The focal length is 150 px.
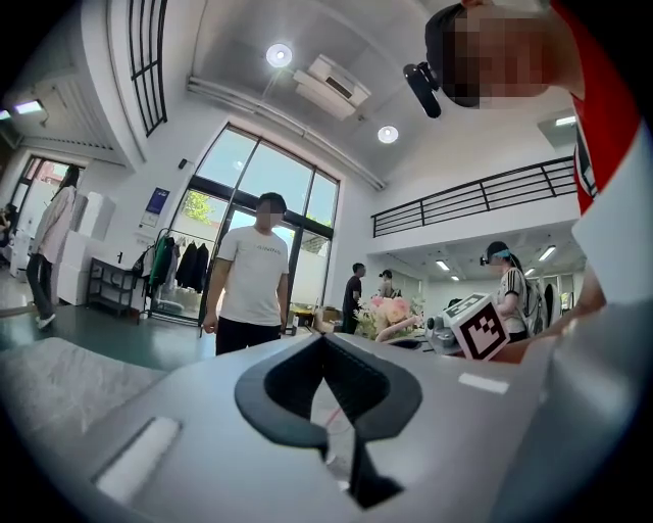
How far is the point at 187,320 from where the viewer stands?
2.132m

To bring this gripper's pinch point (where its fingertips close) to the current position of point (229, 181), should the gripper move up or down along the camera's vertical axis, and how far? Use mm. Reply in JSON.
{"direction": "up", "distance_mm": 1679}

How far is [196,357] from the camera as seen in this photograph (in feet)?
4.416

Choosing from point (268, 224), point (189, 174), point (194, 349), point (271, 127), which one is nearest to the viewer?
point (268, 224)

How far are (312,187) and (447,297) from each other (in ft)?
22.232

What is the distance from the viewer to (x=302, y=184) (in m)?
3.857

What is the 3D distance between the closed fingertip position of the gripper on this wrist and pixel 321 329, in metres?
3.155

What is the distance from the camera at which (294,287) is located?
3421 millimetres

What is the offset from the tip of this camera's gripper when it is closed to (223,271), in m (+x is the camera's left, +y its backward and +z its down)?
(0.612, -0.728, 0.023)

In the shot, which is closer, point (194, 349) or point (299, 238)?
point (194, 349)

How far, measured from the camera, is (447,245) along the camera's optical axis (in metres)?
3.270

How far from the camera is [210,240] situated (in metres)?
2.479

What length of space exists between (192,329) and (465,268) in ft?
25.429

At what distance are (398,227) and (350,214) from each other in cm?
140.9

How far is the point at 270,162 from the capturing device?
337.3 cm

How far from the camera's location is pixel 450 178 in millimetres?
2931

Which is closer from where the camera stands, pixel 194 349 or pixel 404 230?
pixel 194 349

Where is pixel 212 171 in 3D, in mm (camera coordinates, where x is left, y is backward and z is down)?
(2304, -2539, -1820)

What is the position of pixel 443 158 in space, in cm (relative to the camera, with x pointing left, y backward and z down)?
(-320.5, -308.9, -268.1)

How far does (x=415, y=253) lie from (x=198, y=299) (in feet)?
18.187

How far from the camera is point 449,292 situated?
5404 mm

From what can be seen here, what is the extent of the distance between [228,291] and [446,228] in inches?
157.21

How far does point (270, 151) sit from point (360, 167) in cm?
254.9

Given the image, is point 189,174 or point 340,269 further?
point 340,269

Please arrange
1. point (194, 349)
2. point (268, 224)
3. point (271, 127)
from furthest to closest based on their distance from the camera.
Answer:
point (271, 127) > point (194, 349) > point (268, 224)

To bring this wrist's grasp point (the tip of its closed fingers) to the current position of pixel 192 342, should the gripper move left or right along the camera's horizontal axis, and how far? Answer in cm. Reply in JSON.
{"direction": "left", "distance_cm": 186.4}

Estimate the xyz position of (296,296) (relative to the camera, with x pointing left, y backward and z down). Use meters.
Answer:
(0.624, -3.419, 0.868)
